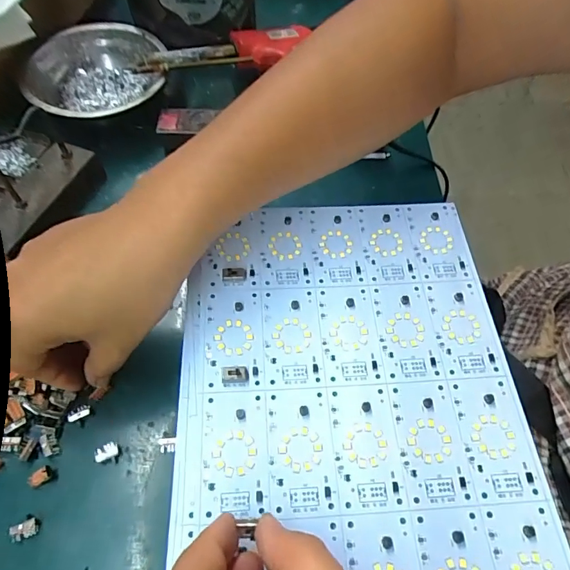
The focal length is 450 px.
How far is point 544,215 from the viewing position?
141.5 cm

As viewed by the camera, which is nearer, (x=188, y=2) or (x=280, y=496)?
(x=280, y=496)

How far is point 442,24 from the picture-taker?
0.246m

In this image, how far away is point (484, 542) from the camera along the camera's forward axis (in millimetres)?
199

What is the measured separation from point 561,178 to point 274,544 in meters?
1.514

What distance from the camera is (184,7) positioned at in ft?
1.393

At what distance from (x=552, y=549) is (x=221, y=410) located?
162mm

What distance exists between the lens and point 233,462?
21.4 cm

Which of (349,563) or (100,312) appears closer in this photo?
(349,563)

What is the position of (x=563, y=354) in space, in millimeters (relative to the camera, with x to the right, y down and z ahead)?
(152, 38, 244)

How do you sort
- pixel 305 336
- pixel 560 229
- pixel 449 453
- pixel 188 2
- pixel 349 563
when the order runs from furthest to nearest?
pixel 560 229
pixel 188 2
pixel 305 336
pixel 449 453
pixel 349 563

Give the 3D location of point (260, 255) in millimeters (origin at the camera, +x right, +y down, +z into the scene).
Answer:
(-15, -18, 272)

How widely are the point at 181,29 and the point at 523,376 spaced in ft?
1.433

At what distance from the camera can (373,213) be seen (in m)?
0.293

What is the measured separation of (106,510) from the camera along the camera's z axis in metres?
0.257

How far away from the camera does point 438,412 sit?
22.8cm

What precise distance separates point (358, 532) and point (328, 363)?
0.263ft

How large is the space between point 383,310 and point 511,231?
4.552 feet

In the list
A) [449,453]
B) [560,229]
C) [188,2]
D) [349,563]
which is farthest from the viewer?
[560,229]

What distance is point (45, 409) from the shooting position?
10.90 inches

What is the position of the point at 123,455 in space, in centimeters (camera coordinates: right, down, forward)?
(-9.9, 10.4, 27.2)

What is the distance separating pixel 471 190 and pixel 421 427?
130.6 cm
